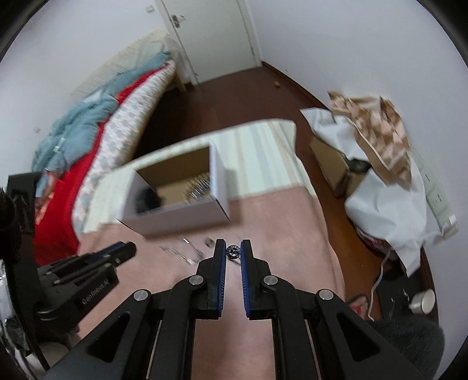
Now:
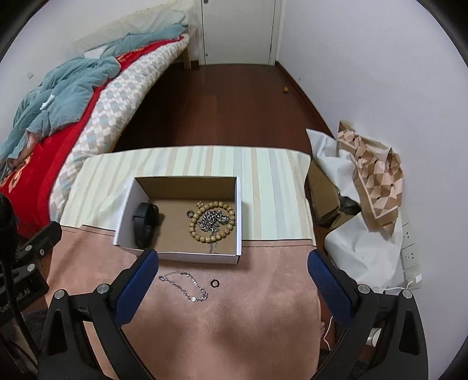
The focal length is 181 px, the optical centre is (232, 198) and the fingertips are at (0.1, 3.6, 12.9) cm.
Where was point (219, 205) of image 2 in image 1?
[206, 174]
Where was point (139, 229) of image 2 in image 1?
[142, 208]
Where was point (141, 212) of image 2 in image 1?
[143, 195]
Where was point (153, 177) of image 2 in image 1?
[148, 165]
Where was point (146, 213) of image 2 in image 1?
[146, 195]
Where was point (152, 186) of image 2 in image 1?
[151, 175]
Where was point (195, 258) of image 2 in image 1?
[187, 219]
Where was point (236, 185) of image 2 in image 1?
[211, 149]
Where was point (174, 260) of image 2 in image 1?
[174, 231]
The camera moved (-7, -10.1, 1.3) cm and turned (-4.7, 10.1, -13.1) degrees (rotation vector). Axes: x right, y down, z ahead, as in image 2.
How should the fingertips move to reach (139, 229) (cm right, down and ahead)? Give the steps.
Match in image 1: (142, 208)
Lens distortion: too large to triangulate
Depth by eye ≈ 25.6 cm
Right of the camera ≈ -14.7 cm
Down from the camera ≈ 4.9 cm
From the fingertips = (right, down, depth) - fingertips = (-14.7, 4.9, 25.6) - (0.1, 3.6, 12.9) = (-14.8, 1.3, 12.7) cm
Would the fingertips close on that exact spot? no
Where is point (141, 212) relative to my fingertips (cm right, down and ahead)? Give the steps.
Match in image 1: (143, 195)
Lens distortion: too large to triangulate
Depth by eye ≈ 26.3 cm
Right of the camera ≈ -14.6 cm
Down from the camera ≈ 2.2 cm
From the fingertips = (right, down, depth) - fingertips = (-14.6, 2.2, 26.3) - (0.1, 3.6, 12.9) = (-14.7, -1.4, 13.4) cm
Would the fingertips close on that exact spot? no
